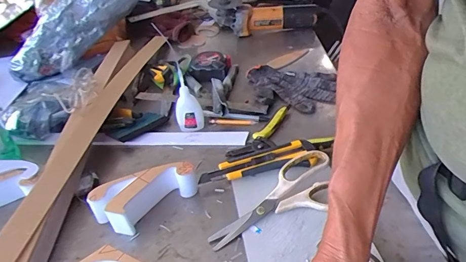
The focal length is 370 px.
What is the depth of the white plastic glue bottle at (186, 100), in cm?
61.2
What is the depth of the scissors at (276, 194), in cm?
45.7
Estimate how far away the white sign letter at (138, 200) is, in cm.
49.3
